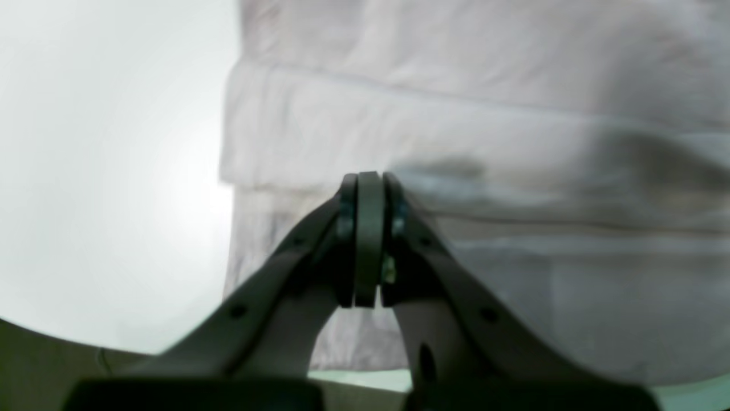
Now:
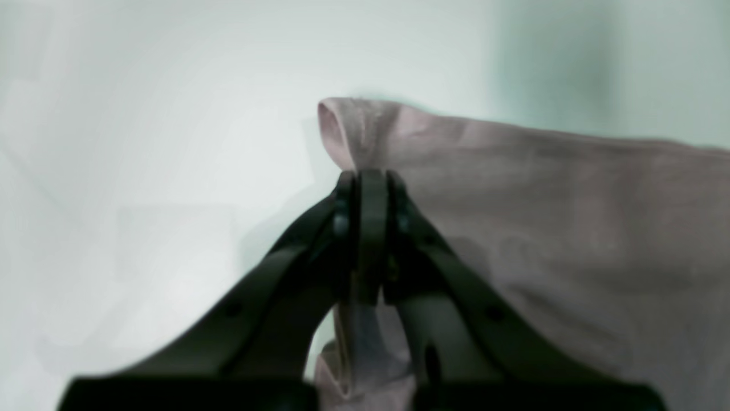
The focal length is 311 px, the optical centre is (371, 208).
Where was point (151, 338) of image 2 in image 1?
out of view
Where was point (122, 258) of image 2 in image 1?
out of view
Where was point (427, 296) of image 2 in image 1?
on the gripper
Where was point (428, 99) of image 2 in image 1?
out of view
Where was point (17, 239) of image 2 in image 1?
out of view
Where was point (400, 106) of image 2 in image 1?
out of view
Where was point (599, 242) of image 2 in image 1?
out of view
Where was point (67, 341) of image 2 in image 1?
out of view
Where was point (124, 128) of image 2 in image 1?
out of view
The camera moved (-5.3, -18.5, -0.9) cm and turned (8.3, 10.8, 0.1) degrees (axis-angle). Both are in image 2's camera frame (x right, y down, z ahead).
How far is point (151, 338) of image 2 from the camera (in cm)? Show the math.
Same point in image 1: out of view, so can't triangulate
Estimated depth ≈ 16.6 cm
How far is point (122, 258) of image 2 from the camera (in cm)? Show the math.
Same point in image 1: out of view, so can't triangulate
Estimated depth ≈ 16.4 cm
